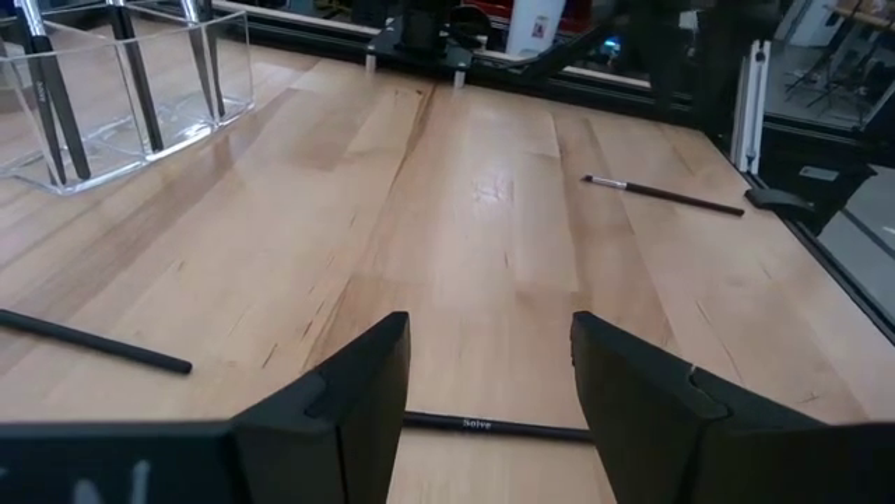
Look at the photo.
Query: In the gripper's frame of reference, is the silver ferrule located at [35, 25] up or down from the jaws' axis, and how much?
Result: Up by 9.1 centimetres.
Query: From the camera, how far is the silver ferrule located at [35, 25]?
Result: 25.9 centimetres.
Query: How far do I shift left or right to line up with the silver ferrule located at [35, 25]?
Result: Left by 24.9 centimetres.
